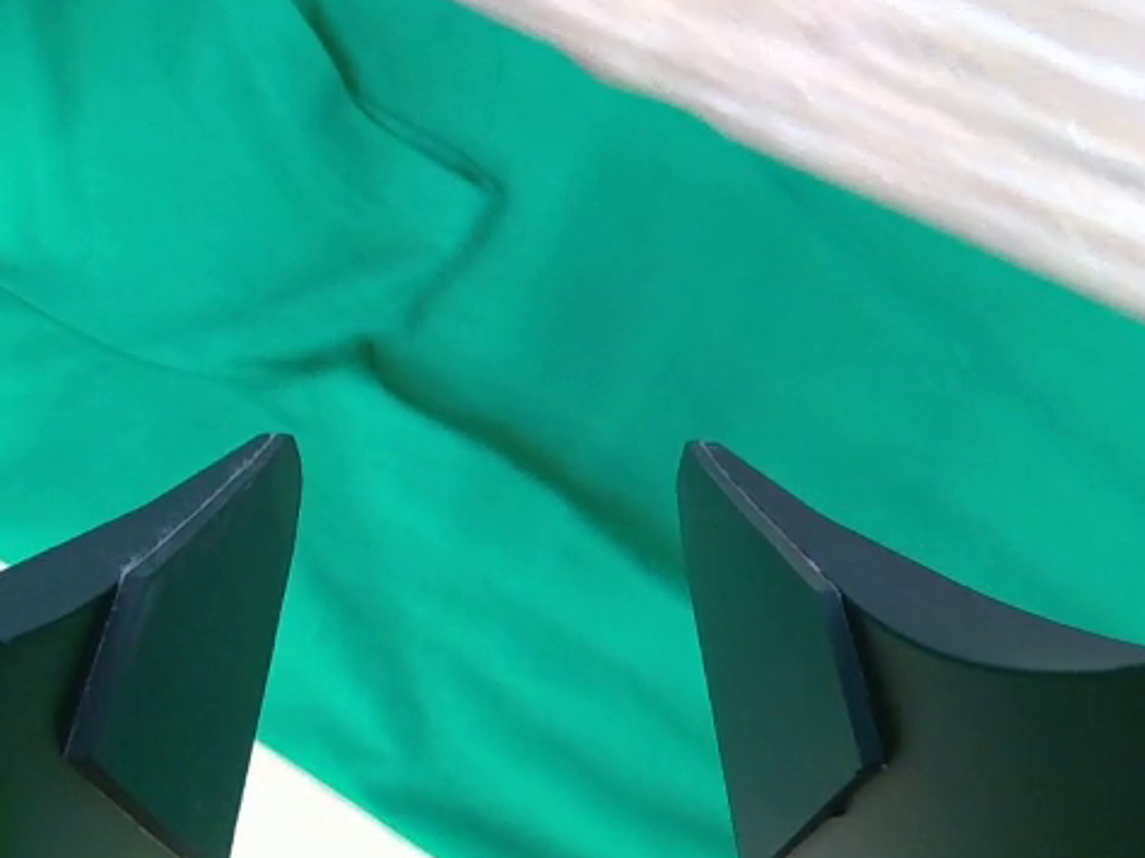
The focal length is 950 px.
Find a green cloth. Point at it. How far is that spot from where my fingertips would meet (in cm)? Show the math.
Where the fingertips would meet: pixel (482, 467), depth ≈ 14.9 cm
Green cloth: pixel (194, 184), depth ≈ 28.7 cm
Ahead = object depth − fingertip depth = 28.7 − 14.9 = 13.8 cm
Right of the fingertips ≈ -9.1 cm
Down from the fingertips ≈ -6.9 cm
Distance = √(ahead² + right² + down²) = √(13.8² + (-9.1)² + (-6.9)²) = 17.9 cm
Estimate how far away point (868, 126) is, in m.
0.243
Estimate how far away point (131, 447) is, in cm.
28.4
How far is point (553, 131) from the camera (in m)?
0.260
